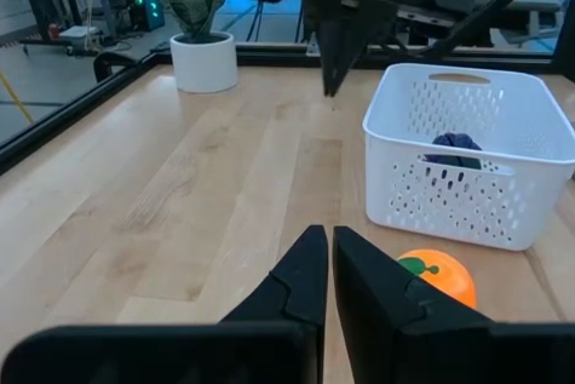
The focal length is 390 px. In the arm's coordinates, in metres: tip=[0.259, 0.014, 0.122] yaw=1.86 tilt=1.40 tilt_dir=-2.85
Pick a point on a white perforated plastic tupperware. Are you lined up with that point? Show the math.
White perforated plastic tupperware: pixel (512, 112)
Where the gripper would land if lowered straight down: below the picture
Error right in the picture ≈ 0.224 m
Error up in the picture ≈ 0.316 m
Picture right, in the arm's axes = (cos(yaw), sin(yaw)) = (cos(1.86), sin(1.86)) = (-0.285, 0.958)
Picture up, in the arm's axes = (-sin(yaw), cos(yaw)) = (-0.958, -0.285)
Move = error right × picture right + error up × picture up = 0.224 × (-0.285, 0.958) + 0.316 × (-0.958, -0.285) = (-0.367, 0.125) m
New position = tip + move = (0.259, 0.014) + (-0.367, 0.125) = (-0.108, 0.139) m
Length of the move = √((-0.367)² + 0.125²) = 0.388 m
Lined up (within 0.02 m)? 0.388 ≥ 0.02, so no
